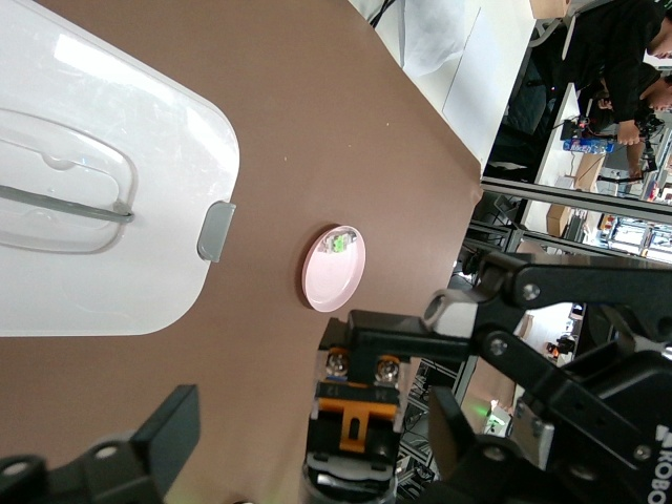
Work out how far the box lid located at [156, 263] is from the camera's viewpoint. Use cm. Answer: Depth: 39 centimetres.
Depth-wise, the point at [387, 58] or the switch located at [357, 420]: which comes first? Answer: That would be the switch located at [357, 420].
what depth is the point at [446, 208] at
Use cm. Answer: Estimated at 119 centimetres.
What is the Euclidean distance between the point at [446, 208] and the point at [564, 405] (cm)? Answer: Just about 104 centimetres.
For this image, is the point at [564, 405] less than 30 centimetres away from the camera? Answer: yes
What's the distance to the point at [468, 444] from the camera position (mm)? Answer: It's 113 millimetres away.
